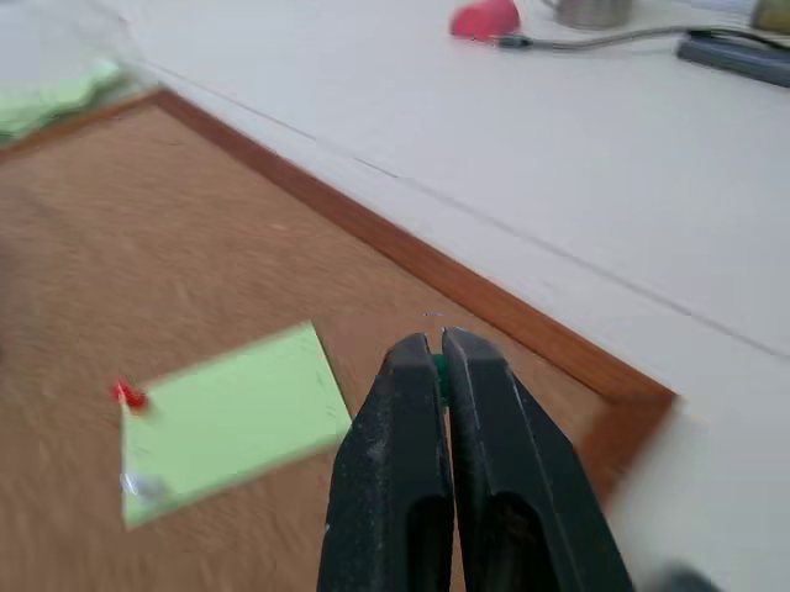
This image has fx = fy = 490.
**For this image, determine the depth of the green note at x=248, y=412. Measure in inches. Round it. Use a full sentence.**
The green note at x=248, y=412 has a depth from the camera of 7 inches.

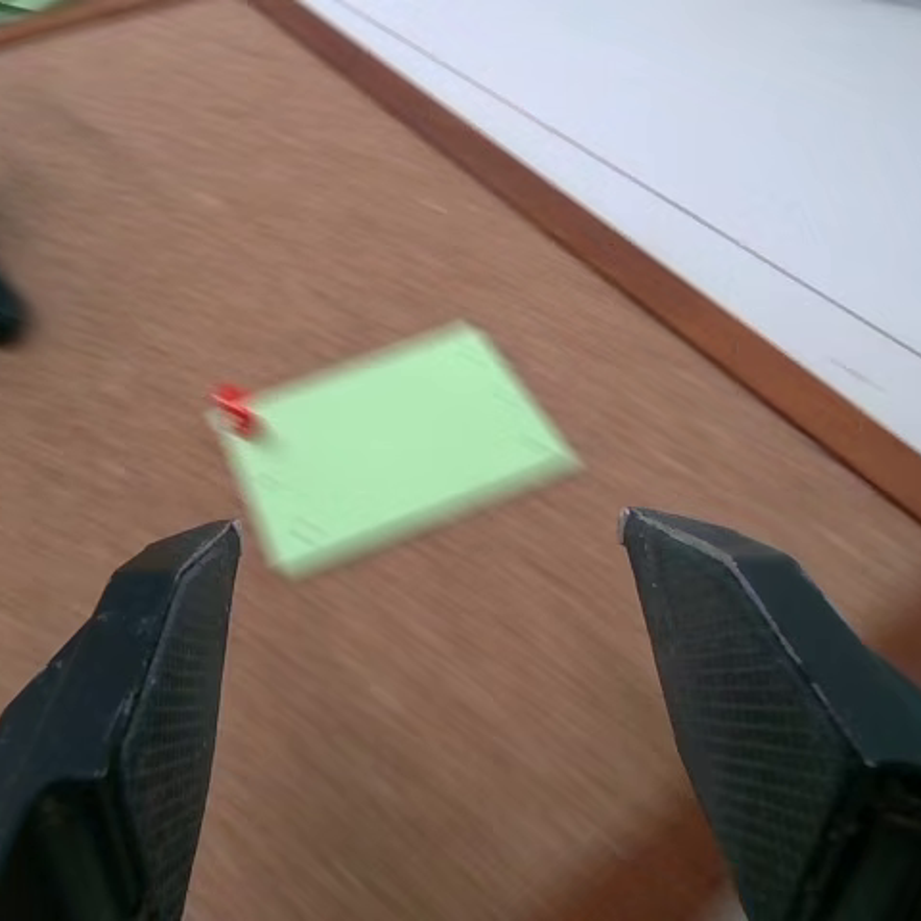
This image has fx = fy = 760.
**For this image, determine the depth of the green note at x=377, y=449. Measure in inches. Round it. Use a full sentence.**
The green note at x=377, y=449 has a depth from the camera of 7 inches.

